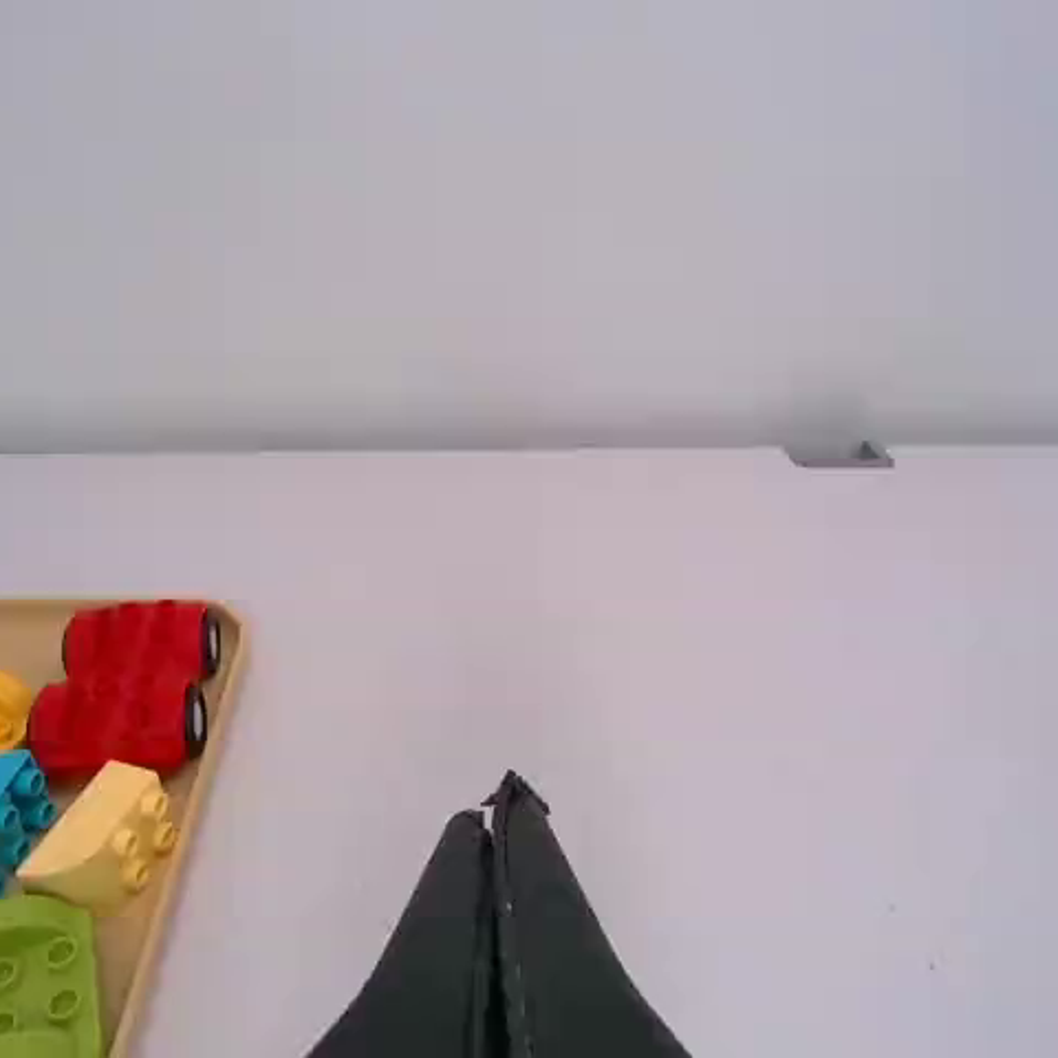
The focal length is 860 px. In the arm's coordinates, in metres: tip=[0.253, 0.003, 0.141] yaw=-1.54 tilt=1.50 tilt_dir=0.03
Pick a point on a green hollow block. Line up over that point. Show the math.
Green hollow block: at (9, 990)
Going straight down, the gripper lands: below the image
Gap right in the image ≈ -0.137 m
Gap up in the image ≈ 0.078 m
Image right, in the arm's axes = (cos(yaw), sin(yaw)) = (cos(-1.54), sin(-1.54)) = (0.031, -1.000)
Image up, in the arm's axes = (-sin(yaw), cos(yaw)) = (1.000, 0.031)
Move = gap right * image right + gap up * image up = -0.137 * (0.031, -1.000) + 0.078 * (1.000, 0.031) = (0.074, 0.139) m
Goal = tip + move = (0.253, 0.003) + (0.074, 0.139) = (0.327, 0.142) m
Distance to move = sqrt(0.074^2 + 0.139^2) = 0.157 m
Lined up before moving (within 0.02 m)? 0.157 >= 0.02, so no
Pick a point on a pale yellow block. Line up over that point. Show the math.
Pale yellow block: at (102, 847)
Going straight down, the gripper lands: below the image
Gap right in the image ≈ -0.124 m
Gap up in the image ≈ 0.121 m
Image right, in the arm's axes = (cos(yaw), sin(yaw)) = (cos(-1.54), sin(-1.54)) = (0.031, -1.000)
Image up, in the arm's axes = (-sin(yaw), cos(yaw)) = (1.000, 0.031)
Move = gap right * image right + gap up * image up = -0.124 * (0.031, -1.000) + 0.121 * (1.000, 0.031) = (0.117, 0.128) m
Goal = tip + move = (0.253, 0.003) + (0.117, 0.128) = (0.370, 0.131) m
Distance to move = sqrt(0.117^2 + 0.128^2) = 0.173 m
Lined up before moving (within 0.02 m)? 0.173 >= 0.02, so no
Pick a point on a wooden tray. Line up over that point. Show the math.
Wooden tray: at (9, 633)
Going straight down, the gripper lands: below the image
Gap right in the image ≈ -0.226 m
Gap up in the image ≈ 0.258 m
Image right, in the arm's axes = (cos(yaw), sin(yaw)) = (cos(-1.54), sin(-1.54)) = (0.031, -1.000)
Image up, in the arm's axes = (-sin(yaw), cos(yaw)) = (1.000, 0.031)
Move = gap right * image right + gap up * image up = -0.226 * (0.031, -1.000) + 0.258 * (1.000, 0.031) = (0.251, 0.234) m
Goal = tip + move = (0.253, 0.003) + (0.251, 0.234) = (0.504, 0.237) m
Distance to move = sqrt(0.251^2 + 0.234^2) = 0.343 m
Lined up before moving (within 0.02 m)? 0.343 >= 0.02, so no
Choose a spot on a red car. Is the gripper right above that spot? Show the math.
Red car: at (131, 704)
Going straight down, the gripper lands: below the image
Gap right in the image ≈ -0.138 m
Gap up in the image ≈ 0.186 m
Image right, in the arm's axes = (cos(yaw), sin(yaw)) = (cos(-1.54), sin(-1.54)) = (0.031, -1.000)
Image up, in the arm's axes = (-sin(yaw), cos(yaw)) = (1.000, 0.031)
Move = gap right * image right + gap up * image up = -0.138 * (0.031, -1.000) + 0.186 * (1.000, 0.031) = (0.182, 0.144) m
Goal = tip + move = (0.253, 0.003) + (0.182, 0.144) = (0.435, 0.147) m
Distance to move = sqrt(0.182^2 + 0.144^2) = 0.232 m
Lined up (within 0.02 m)? 0.232 >= 0.02, so no
